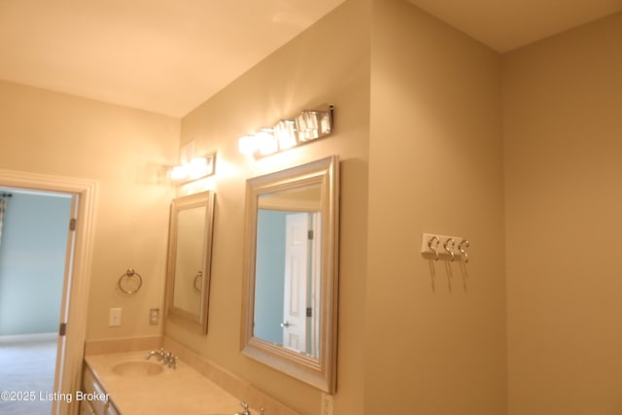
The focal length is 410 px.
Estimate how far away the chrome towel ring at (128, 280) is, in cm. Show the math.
Edges: (120, 291), (140, 274)
Actual size ≈ 18.5 cm
Apparent size = √((140 - 120)² + (291 - 274)²) = 26 px
Depth = focal length · actual size / apparent size = 410 · 18.5 / 26 = 291.7 cm
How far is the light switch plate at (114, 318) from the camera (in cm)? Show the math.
Edges: (115, 307), (114, 326)
Actual size ≈ 13.3 cm
Apparent size = √((115 - 114)² + (326 - 307)²) = 19 px
Depth = focal length · actual size / apparent size = 410 · 13.3 / 19 = 287.0 cm
